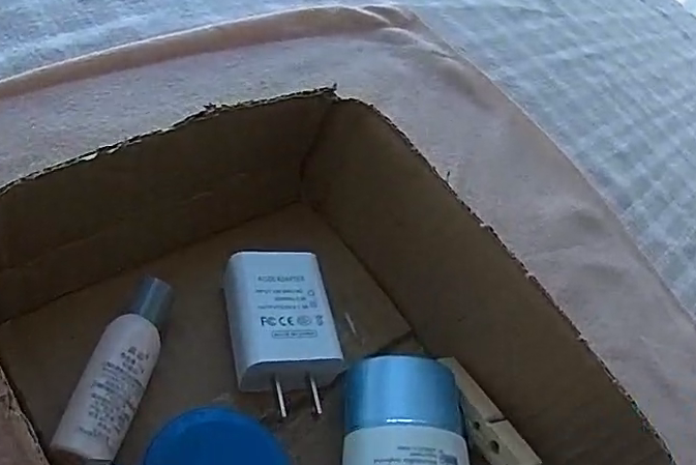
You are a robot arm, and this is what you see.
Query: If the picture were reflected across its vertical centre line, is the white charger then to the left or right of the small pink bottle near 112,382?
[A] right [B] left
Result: B
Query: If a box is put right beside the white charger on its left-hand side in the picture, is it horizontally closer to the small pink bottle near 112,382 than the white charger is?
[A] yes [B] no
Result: A
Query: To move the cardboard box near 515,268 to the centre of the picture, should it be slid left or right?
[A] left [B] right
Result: A
